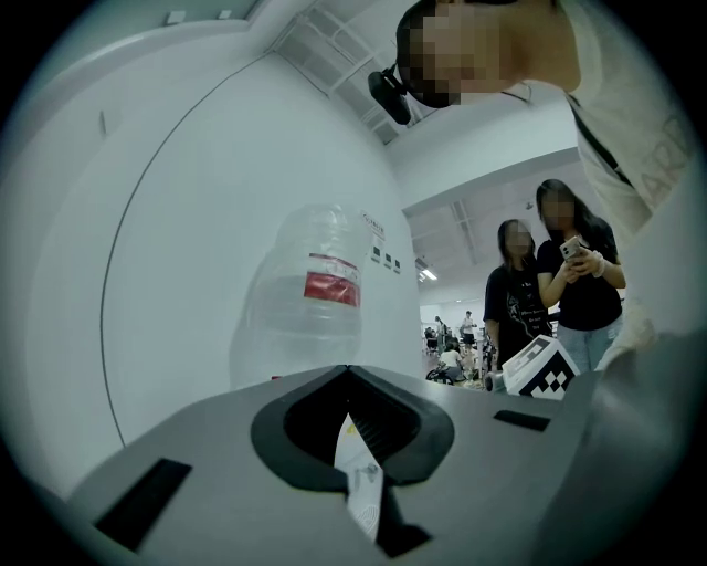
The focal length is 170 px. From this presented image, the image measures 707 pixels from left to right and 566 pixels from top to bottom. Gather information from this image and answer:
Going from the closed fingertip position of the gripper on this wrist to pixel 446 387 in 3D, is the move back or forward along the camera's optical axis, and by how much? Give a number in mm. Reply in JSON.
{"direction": "back", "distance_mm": 40}

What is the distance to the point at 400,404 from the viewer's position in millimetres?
62

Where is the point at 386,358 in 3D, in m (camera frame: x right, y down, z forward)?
(0.192, 0.441, 0.906)

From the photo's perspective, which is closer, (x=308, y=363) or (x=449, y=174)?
(x=308, y=363)

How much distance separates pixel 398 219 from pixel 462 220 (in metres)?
2.990

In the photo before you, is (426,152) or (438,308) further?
(438,308)

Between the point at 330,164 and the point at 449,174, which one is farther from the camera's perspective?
the point at 449,174

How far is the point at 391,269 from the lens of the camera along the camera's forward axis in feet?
3.699

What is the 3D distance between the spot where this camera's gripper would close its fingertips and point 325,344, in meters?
0.273

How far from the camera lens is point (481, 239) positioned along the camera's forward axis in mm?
3730

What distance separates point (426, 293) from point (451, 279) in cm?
98.3

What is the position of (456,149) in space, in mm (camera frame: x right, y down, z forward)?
(1030, -1324, 1229)

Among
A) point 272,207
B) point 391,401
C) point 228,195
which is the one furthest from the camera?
point 272,207

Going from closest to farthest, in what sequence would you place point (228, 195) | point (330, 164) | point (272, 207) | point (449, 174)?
point (228, 195), point (272, 207), point (330, 164), point (449, 174)

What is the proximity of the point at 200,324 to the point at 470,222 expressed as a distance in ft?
15.160

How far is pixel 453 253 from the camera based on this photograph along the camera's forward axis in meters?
4.482

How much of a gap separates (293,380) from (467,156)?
198.3 centimetres

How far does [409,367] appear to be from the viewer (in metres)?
1.139

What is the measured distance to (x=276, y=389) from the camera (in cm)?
7.0

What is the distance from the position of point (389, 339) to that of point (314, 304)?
733mm

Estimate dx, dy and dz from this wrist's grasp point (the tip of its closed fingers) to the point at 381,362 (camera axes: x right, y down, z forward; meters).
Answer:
(0.152, 0.389, 0.760)

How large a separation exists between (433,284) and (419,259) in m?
1.440

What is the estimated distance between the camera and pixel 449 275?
530.3 cm

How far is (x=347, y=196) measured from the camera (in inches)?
34.09

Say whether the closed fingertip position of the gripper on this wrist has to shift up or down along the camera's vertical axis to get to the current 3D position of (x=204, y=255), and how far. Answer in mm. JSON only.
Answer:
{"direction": "up", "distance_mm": 124}

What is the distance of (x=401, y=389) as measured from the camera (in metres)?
0.072

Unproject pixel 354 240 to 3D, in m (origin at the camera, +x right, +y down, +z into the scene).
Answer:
(0.003, -0.123, 0.473)
